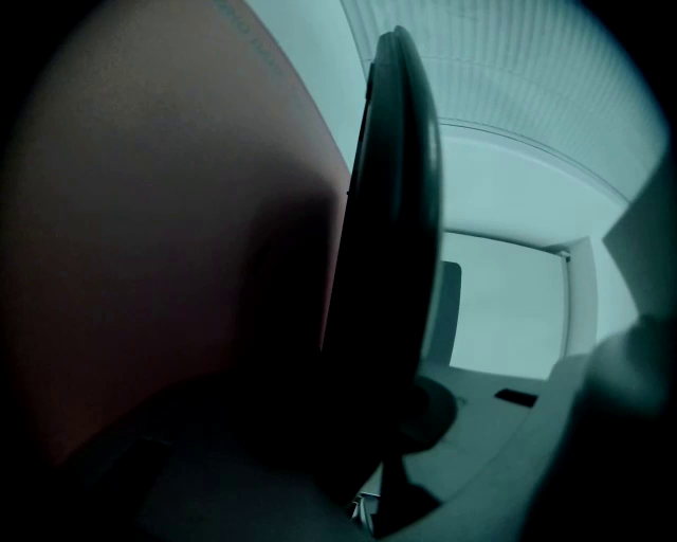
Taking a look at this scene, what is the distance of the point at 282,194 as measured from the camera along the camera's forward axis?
86 mm

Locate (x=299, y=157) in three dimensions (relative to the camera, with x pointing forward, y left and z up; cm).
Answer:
(9.4, 2.6, 7.7)

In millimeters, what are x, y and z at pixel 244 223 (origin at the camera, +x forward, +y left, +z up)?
(66, 43, 21)

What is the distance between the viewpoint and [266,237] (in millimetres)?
80

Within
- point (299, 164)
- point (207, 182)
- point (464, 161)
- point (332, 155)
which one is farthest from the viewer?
point (464, 161)

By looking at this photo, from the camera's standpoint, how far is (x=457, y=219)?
533 mm

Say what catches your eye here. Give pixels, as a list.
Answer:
- keyboard (391,212)
- red mat (159,212)

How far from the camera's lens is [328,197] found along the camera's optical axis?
0.143 meters

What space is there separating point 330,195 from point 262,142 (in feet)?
0.289

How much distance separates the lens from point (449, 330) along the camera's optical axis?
340 millimetres

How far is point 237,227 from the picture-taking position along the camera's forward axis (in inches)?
2.46

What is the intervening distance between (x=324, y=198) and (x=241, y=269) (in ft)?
0.321

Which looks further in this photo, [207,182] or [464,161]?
[464,161]

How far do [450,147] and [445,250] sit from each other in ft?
1.241

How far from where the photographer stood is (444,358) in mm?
325

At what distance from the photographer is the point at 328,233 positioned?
0.154m

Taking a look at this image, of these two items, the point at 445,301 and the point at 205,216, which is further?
the point at 445,301

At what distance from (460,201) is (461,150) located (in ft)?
0.669
